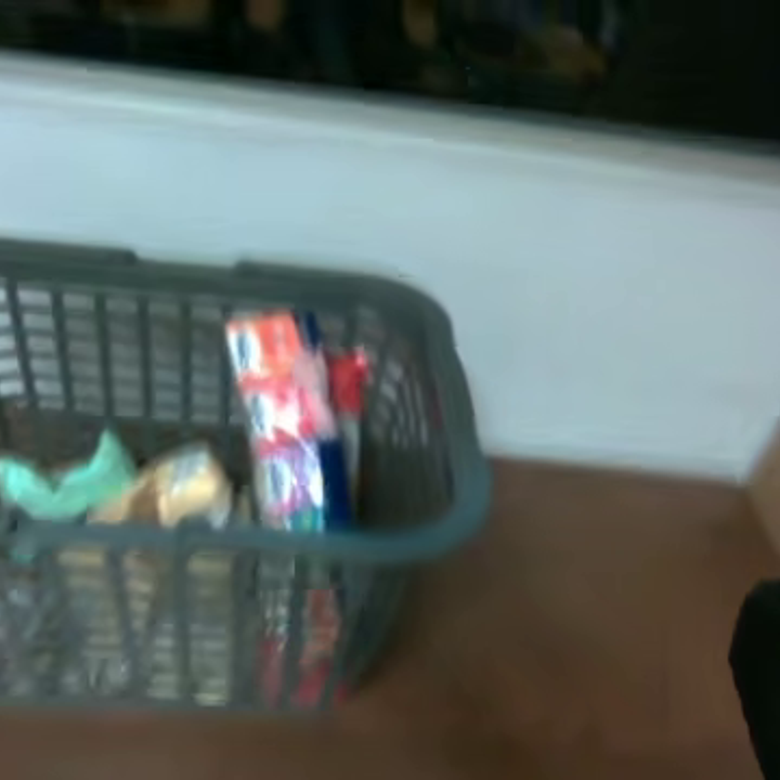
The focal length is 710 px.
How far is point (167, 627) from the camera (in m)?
0.45
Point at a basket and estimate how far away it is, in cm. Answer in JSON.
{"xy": [14, 345], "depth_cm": 62.4}
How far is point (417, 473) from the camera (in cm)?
52.0
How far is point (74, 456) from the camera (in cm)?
67.0
